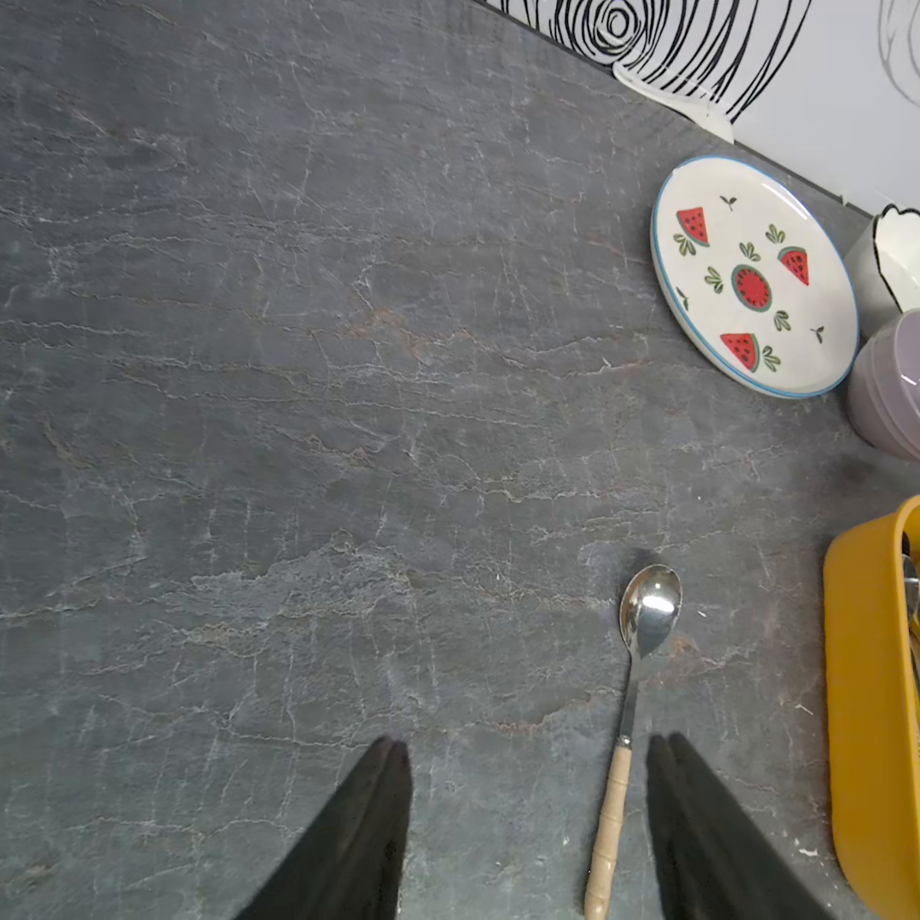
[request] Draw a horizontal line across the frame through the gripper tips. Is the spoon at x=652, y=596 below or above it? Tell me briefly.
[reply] The spoon at x=652, y=596 appears above the gripper tips in the frame.
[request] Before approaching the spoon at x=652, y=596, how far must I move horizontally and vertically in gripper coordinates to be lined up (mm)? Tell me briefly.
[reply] The gripper should go 77 mm right and 121 mm down.
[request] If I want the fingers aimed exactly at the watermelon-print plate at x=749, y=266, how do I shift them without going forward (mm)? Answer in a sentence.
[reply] Lining the jaws up with the watermelon-print plate requires a translation of 185 mm right and 33 mm up.
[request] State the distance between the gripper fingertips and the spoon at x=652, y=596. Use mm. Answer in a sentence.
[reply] The distance from the fingertips to the spoon at x=652, y=596 is 234 mm.
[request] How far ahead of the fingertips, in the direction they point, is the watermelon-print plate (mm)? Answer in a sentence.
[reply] Only counting the approach direction, the watermelon-print plate is forward of the fingertip plane by 388 mm.
